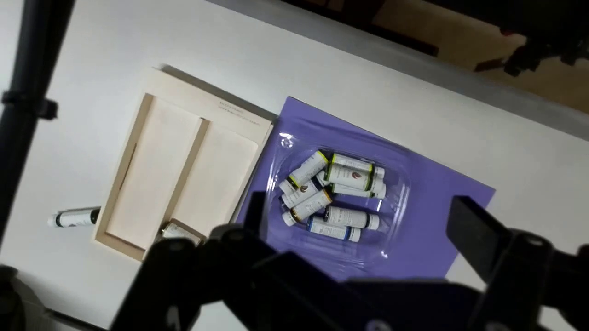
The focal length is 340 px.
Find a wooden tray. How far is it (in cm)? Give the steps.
Pixel: (195, 100)
Opposite edges: (123, 149), (238, 201)
Span in the image = √((238 − 123)² + (201 − 149)²) = 126 px
Actual span ≈ 18.6 cm
Depth = focal length × actual span ÷ span in the image = 340 × 18.6 ÷ 126 = 50.2 cm
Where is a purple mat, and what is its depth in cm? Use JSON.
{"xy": [441, 195], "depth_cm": 50.2}
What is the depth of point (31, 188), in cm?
53.4
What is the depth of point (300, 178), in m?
0.47
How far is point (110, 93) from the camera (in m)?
0.50
